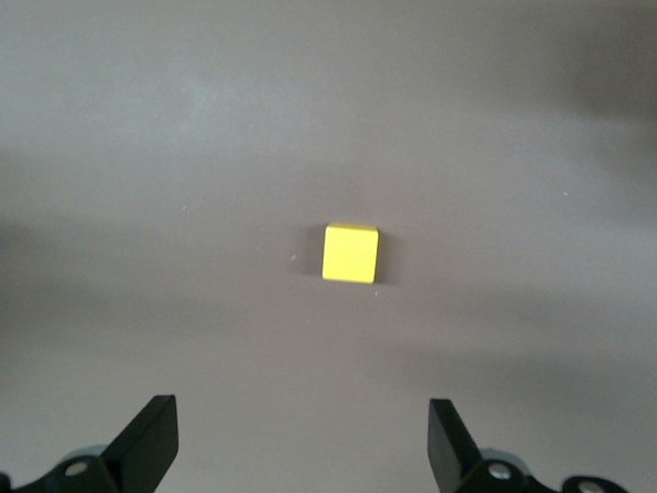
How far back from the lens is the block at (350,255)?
0.411 m.

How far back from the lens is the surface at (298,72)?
0.441 m.

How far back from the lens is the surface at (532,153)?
0.425 m.

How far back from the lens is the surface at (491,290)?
0.448 m.

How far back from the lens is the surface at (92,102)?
0.471 m.

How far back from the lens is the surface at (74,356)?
0.516 m.

